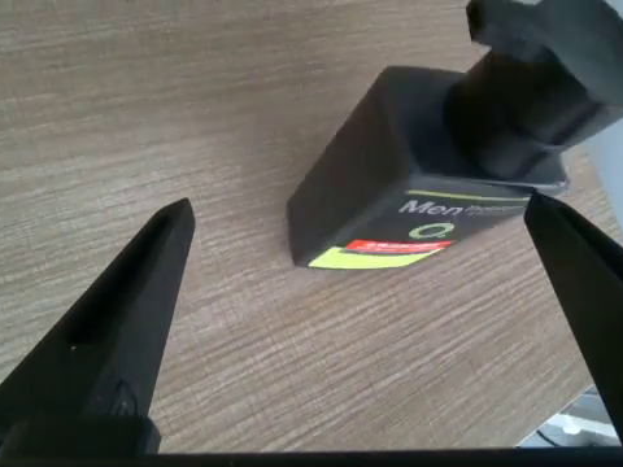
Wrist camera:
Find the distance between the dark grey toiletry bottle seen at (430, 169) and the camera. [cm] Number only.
11.5
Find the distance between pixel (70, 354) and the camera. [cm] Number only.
7.2
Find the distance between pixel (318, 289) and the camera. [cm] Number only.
20.2
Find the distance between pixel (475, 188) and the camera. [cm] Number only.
12.2
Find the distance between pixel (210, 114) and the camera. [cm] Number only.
19.9
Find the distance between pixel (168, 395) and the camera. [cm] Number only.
17.0
